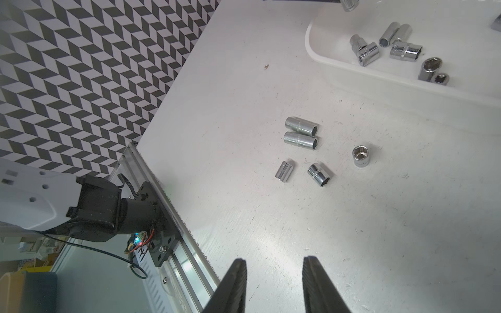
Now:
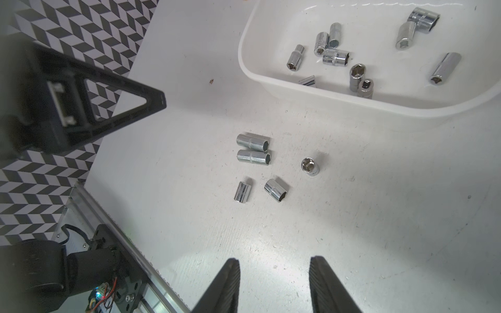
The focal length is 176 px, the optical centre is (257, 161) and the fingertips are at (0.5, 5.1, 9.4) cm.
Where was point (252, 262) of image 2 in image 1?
[283, 240]
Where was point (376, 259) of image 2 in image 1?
[423, 262]
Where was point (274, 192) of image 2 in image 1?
[317, 177]
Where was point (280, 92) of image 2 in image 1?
[340, 79]
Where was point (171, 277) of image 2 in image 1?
[201, 239]
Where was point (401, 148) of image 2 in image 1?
[472, 152]
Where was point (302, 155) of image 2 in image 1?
[352, 145]
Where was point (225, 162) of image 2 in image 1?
[269, 143]
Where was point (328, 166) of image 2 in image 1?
[380, 159]
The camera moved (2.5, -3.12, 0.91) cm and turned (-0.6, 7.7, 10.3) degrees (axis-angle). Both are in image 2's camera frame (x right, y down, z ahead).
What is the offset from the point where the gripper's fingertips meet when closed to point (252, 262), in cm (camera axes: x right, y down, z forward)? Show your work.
Same point in image 1: (283, 240)
Lens distortion: small
Without the rotation = (283, 240) rotated by (0.6, -7.7, -10.3) degrees = (272, 233)
Parallax in y = 233 - 262 = -29 px
Pixels from centre = 233 - 161 = 72 px
Depth = (focal length * move down - pixels from centre * move ahead) / parallax = (176 * (-3.12) - 72 * 0.91) / (-29) = (-549.12 - 65.52) / (-29) = -614.64 / (-29) = 21.2 cm
Right of the camera: about -0.7 cm
Down from the camera: about 11.4 cm
Offset = (right, down, depth) - fingertips = (-0.7, 11.4, 21.2) - (0.5, 5.1, 9.4) = (-1.2, 6.3, 11.8) cm
Between the fingers? no
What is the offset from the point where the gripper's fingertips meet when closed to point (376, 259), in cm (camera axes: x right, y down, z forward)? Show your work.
Same point in image 1: (423, 262)
Lens distortion: small
Without the rotation = (423, 262) rotated by (0.6, -7.7, -10.3) degrees = (395, 223)
Parallax in y = 223 - 259 = -36 px
Pixels from centre = 223 - 161 = 62 px
Depth = (focal length * move down - pixels from centre * move ahead) / parallax = (176 * (-3.12) - 62 * 0.91) / (-36) = (-549.12 - 56.42) / (-36) = -605.54 / (-36) = 16.8 cm
Right of the camera: about 11.4 cm
Down from the camera: about 8.8 cm
Offset = (right, down, depth) - fingertips = (11.4, 8.8, 16.8) - (0.5, 5.1, 9.4) = (10.9, 3.7, 7.4) cm
Between the fingers? no
